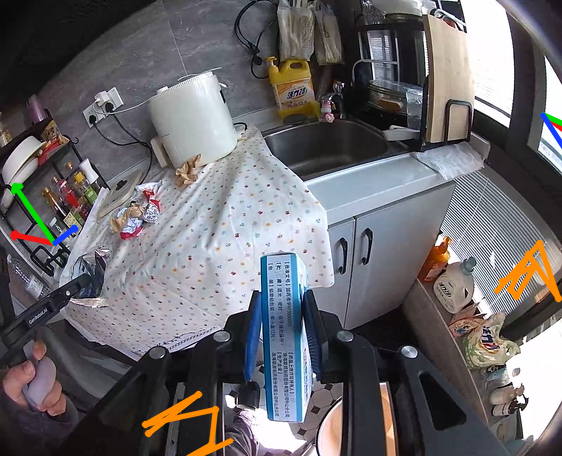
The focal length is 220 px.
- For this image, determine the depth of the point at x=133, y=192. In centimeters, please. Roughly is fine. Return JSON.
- {"result_cm": 59}
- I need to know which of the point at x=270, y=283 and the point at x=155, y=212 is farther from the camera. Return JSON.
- {"result": "point at x=155, y=212"}
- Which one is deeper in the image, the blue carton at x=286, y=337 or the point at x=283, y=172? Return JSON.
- {"result": "point at x=283, y=172"}
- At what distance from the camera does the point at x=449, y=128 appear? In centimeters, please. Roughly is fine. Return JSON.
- {"result_cm": 32}
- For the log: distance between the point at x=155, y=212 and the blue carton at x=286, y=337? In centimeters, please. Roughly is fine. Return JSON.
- {"result_cm": 45}
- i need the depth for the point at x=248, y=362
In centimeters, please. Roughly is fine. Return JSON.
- {"result_cm": 7}
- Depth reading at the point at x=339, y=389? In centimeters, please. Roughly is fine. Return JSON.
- {"result_cm": 86}
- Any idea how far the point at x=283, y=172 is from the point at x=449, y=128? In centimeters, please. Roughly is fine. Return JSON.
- {"result_cm": 40}
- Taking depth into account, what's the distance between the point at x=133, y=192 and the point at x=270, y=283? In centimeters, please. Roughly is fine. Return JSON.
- {"result_cm": 71}
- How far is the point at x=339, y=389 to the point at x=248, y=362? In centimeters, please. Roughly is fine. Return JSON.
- {"result_cm": 109}
